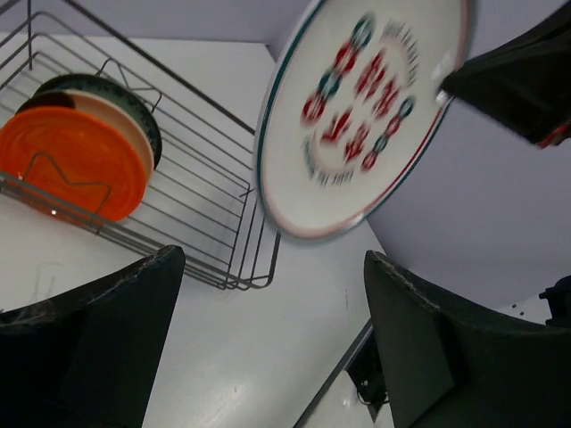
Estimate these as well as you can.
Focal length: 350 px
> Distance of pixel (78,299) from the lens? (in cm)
Pixel (78,299) lies at roughly 8.8 centimetres from the camera.
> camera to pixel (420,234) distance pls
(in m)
From the lens, pixel (420,234) is about 0.889 metres away.
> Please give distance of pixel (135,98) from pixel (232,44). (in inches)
The 3D distance between pixel (135,98) and pixel (232,44) comes to 19.5 inches.
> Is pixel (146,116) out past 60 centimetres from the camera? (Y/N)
N
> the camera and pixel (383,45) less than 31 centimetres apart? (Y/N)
Y
